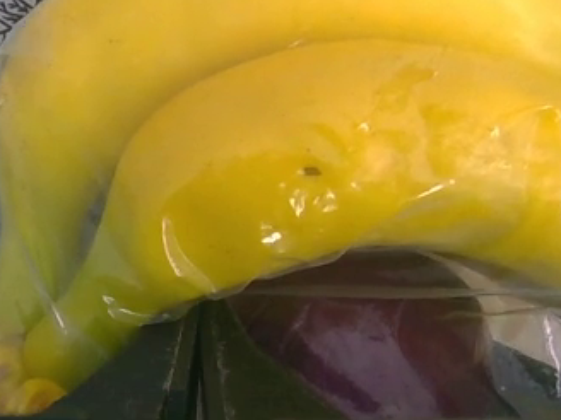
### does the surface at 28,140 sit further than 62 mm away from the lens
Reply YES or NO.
YES.

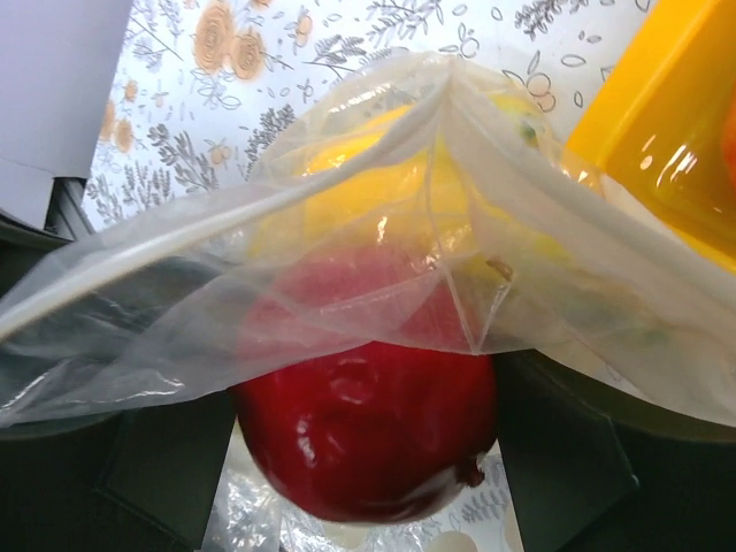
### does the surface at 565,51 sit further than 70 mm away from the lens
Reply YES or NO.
YES.

